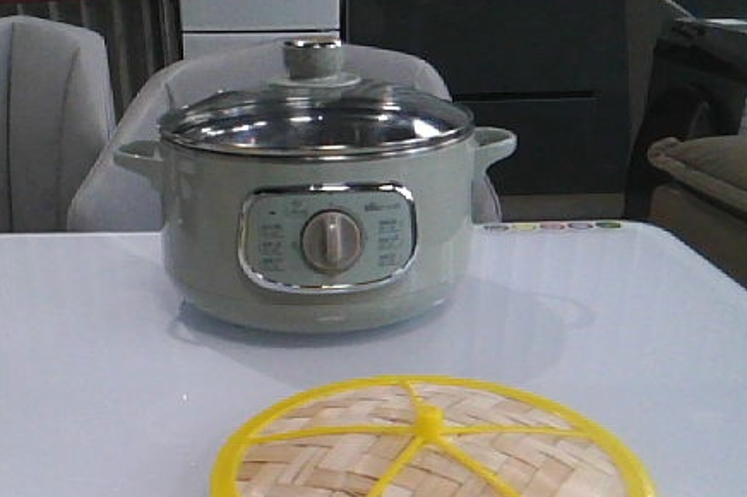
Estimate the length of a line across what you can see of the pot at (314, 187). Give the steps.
Physical size ≈ 20.6 cm
Opposite edges: (232, 321), (359, 79)
Size in pixels = sqrt((359 - 232)^2 + (321 - 79)^2) = 273 px
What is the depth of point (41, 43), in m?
1.460
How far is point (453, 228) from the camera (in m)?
0.609
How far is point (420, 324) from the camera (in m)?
0.651
